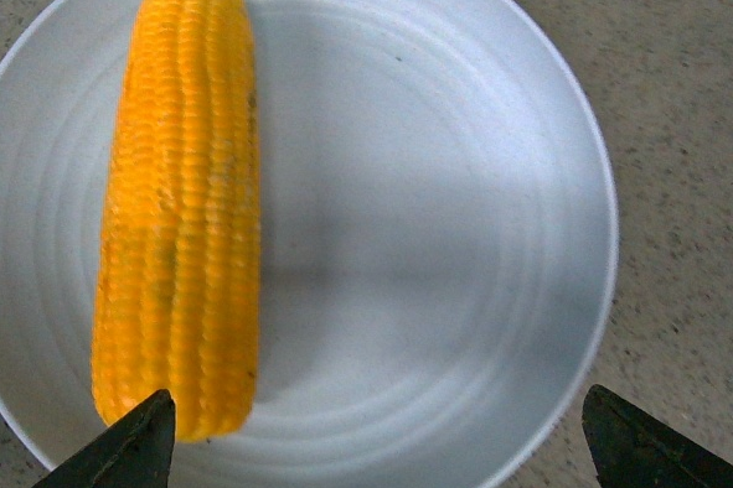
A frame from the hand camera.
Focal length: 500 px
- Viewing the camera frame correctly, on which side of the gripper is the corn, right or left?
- left
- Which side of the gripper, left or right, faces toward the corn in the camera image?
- left
